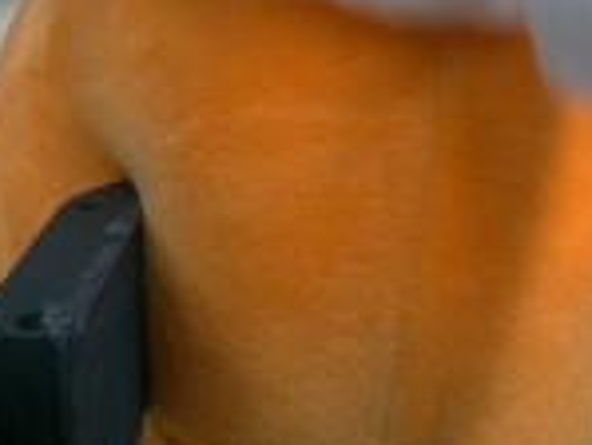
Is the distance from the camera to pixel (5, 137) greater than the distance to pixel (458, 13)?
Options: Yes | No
Yes
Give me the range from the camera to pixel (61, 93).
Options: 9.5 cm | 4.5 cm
9.5 cm
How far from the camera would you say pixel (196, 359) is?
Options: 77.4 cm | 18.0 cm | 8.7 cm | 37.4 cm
8.7 cm
